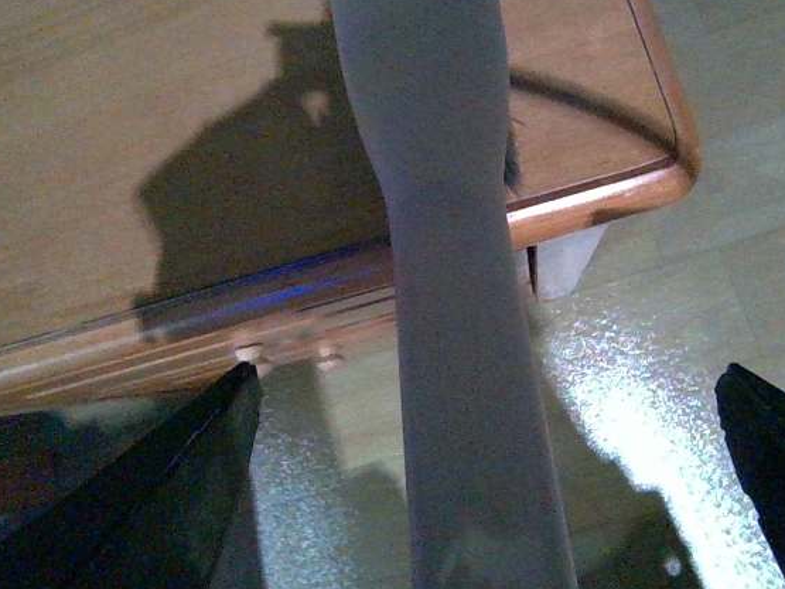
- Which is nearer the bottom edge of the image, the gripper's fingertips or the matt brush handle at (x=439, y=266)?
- the gripper's fingertips
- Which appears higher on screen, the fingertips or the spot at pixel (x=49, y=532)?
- the fingertips
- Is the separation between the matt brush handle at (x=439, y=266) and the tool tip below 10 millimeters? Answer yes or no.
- no
